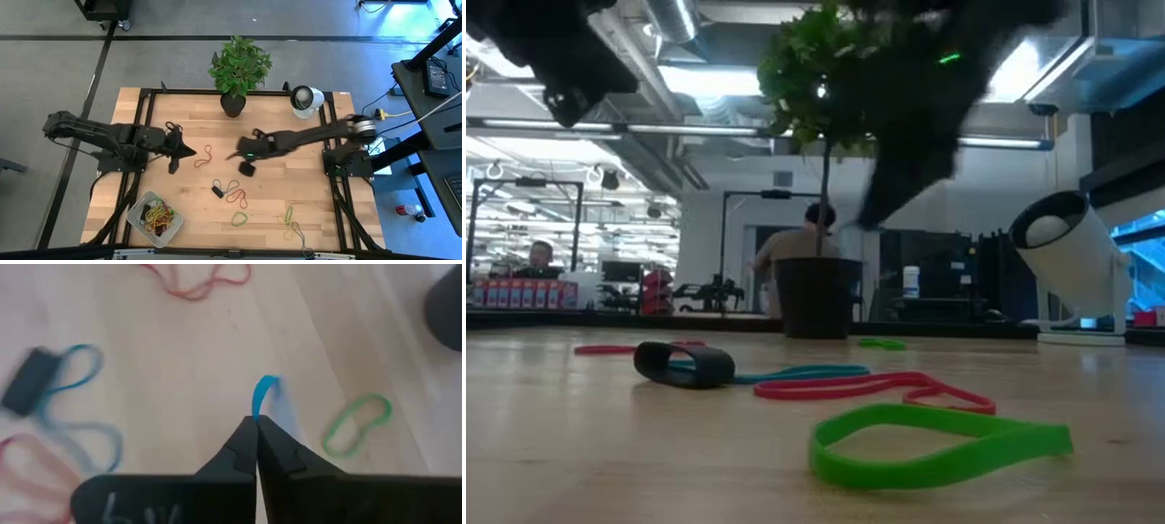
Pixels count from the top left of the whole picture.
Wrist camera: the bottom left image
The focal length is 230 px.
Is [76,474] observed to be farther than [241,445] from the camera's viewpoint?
Yes

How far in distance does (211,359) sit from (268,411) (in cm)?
6.6

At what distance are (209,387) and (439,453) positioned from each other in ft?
0.700

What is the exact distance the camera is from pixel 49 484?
0.587ft

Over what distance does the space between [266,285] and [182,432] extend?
0.503 feet

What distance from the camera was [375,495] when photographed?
0.111 feet

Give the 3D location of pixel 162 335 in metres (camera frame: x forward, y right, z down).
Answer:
(0.203, -0.060, -0.051)

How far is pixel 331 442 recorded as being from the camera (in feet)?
0.660

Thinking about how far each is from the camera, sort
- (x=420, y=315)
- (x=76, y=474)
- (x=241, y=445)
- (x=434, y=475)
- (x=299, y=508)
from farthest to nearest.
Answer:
(x=420, y=315), (x=434, y=475), (x=76, y=474), (x=241, y=445), (x=299, y=508)

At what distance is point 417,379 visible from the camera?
216 mm

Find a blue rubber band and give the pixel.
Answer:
(258,392)

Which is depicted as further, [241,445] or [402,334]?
[402,334]

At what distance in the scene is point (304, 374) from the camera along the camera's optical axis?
20.8cm

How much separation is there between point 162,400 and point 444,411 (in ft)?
0.835

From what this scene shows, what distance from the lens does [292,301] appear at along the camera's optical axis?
0.217 m

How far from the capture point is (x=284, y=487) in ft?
0.204

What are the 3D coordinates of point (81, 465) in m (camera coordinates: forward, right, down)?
(0.183, -0.118, 0.056)

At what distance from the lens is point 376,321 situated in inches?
8.71
